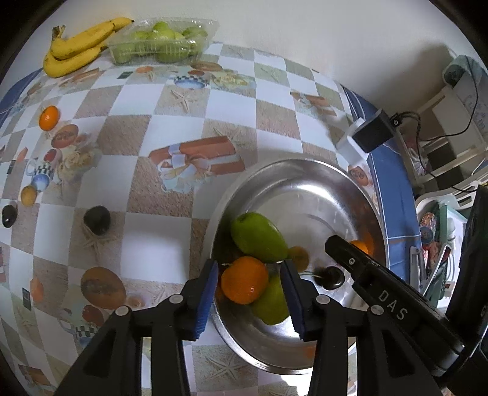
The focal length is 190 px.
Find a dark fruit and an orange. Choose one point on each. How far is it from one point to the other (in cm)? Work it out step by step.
Dark fruit: at (97, 217), depth ~ 12.6 cm
Orange: at (244, 281), depth ~ 13.9 cm
Gap in the image plane ~ 13.8 cm
Depth gap = 13.9 - 12.6 = 1.3 cm
Distance = sqrt(gap in the image plane**2 + depth gap**2) = sqrt(13.8**2 + 1.3**2) = 13.9 cm
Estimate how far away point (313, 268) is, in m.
0.20
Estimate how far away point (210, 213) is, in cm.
17.8
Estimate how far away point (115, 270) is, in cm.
13.6
